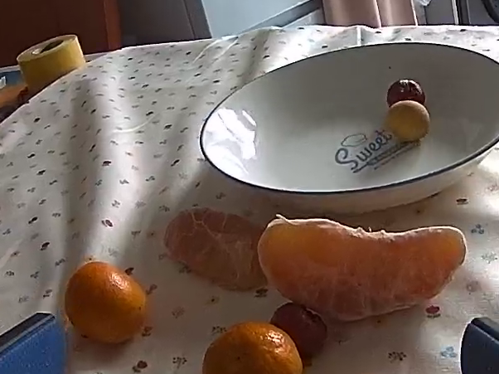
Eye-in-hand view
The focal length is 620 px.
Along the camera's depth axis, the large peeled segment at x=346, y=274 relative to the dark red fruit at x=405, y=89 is closer.
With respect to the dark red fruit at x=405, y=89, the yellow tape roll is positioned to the left in the frame.
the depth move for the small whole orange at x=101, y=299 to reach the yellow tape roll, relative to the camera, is farther
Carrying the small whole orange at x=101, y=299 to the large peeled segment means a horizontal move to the right in the frame.
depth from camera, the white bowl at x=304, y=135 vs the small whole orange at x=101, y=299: farther
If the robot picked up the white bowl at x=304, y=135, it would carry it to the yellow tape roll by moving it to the left in the frame.
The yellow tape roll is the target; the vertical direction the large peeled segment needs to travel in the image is up.
